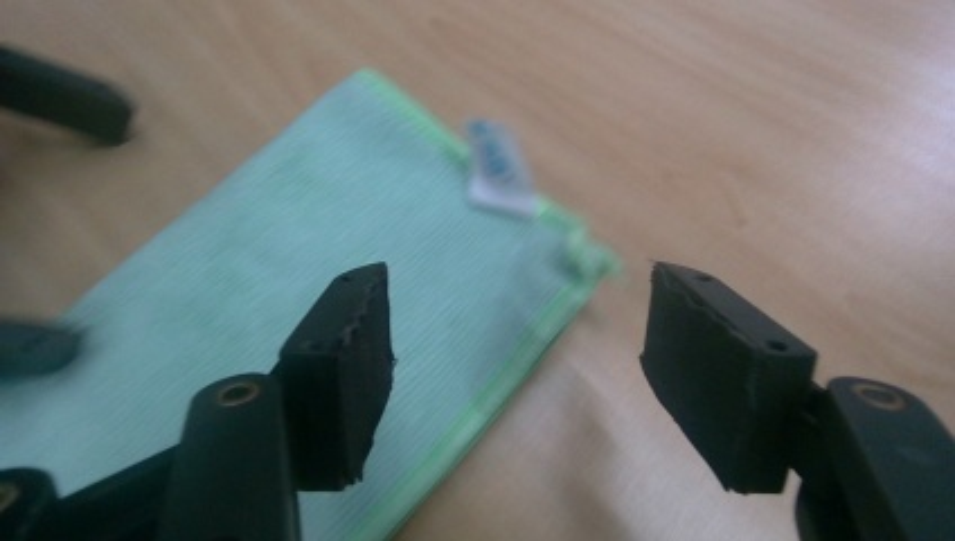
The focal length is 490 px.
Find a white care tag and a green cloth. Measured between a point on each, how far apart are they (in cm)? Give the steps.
White care tag: at (503, 185), depth ≈ 17.7 cm
Green cloth: at (343, 199), depth ≈ 17.7 cm
Difference across the image ≈ 5.8 cm
Depth difference = 17.7 - 17.7 = 0.0 cm
Distance = sqrt(difference across the image^2 + depth difference^2) = sqrt(5.8^2 + 0.0^2) = 5.8 cm
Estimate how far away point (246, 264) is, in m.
0.17
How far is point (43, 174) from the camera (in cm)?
18.7
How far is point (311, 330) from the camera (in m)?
0.07
